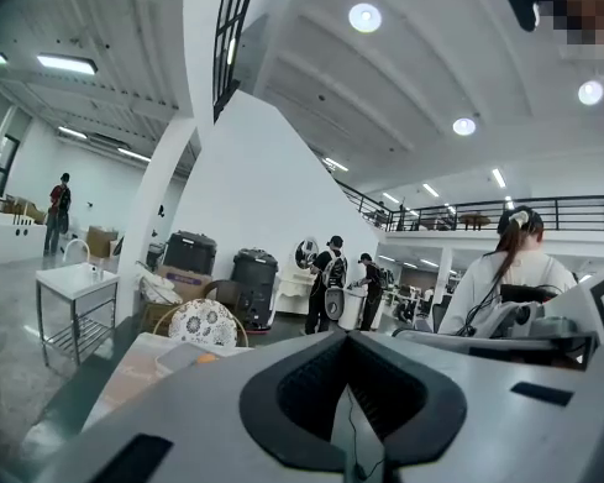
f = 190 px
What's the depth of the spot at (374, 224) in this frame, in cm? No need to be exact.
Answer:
The spot at (374, 224) sits 639 centimeters from the camera.
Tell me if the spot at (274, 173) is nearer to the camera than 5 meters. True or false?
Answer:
True.
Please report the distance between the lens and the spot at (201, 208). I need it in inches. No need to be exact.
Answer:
The spot at (201, 208) sits 108 inches from the camera.
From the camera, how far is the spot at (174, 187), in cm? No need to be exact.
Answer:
The range from the camera to the spot at (174, 187) is 467 centimeters.
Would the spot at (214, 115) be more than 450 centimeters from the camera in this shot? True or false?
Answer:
False.
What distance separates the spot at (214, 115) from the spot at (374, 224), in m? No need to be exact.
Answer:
The distance separating the spot at (214, 115) and the spot at (374, 224) is roughly 5.72 meters.
